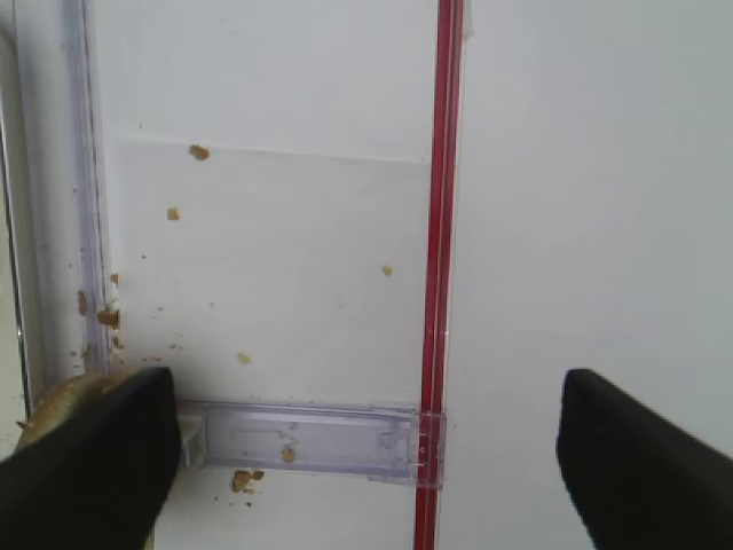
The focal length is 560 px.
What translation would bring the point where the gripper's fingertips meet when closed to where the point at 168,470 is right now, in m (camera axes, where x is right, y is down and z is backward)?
(-0.041, 0.010, 0.005)

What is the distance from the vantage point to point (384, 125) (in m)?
0.249

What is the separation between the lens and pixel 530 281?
0.258 metres

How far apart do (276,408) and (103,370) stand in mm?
87

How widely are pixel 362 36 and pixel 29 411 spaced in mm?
246

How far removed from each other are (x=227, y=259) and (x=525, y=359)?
148 millimetres

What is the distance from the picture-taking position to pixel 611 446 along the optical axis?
3.83 inches

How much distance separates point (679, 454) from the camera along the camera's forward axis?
0.084 m

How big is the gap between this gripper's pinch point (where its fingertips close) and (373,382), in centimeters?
15.5

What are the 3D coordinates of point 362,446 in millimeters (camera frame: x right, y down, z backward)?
(-4, 94, -278)

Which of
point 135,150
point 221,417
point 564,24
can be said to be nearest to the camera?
point 564,24

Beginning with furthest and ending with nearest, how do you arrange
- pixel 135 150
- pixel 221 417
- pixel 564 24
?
1. pixel 221 417
2. pixel 135 150
3. pixel 564 24

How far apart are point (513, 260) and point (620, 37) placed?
103mm

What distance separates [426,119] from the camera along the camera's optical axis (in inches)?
9.73

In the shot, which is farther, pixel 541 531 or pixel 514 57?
pixel 541 531

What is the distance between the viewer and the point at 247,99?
0.250m

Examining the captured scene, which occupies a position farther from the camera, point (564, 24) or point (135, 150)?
point (135, 150)

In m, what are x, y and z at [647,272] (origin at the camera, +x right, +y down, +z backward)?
(0.125, 0.006, -0.253)

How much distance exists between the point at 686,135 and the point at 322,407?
0.206 meters

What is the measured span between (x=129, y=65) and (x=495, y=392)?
0.738ft

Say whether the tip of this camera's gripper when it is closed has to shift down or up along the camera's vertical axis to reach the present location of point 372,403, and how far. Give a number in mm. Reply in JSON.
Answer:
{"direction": "down", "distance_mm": 39}

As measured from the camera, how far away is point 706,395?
26.2 centimetres

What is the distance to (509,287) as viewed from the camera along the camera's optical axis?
0.849 ft

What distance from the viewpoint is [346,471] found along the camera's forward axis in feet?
0.924

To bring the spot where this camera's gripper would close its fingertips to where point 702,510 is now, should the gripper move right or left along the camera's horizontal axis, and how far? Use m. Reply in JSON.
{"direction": "right", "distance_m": 0.043}

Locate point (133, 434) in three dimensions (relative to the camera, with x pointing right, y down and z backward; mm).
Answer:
(-42, 31, -99)
